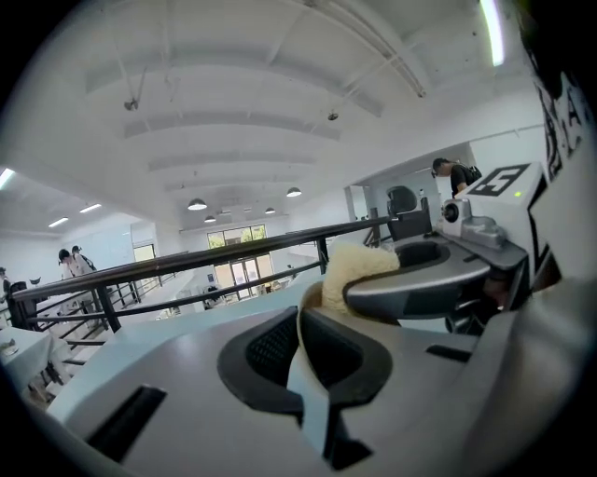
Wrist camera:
(1) Find the distance between the point at [385, 180] and the camera.
Solution: 16.1 feet
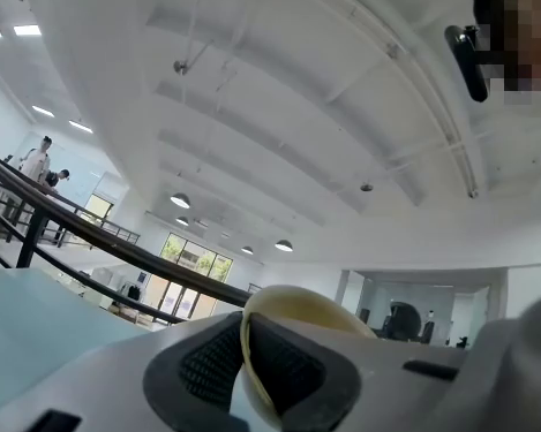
(2) Find the distance between the point at [339, 149] and the camera.
Solution: 10.7 feet
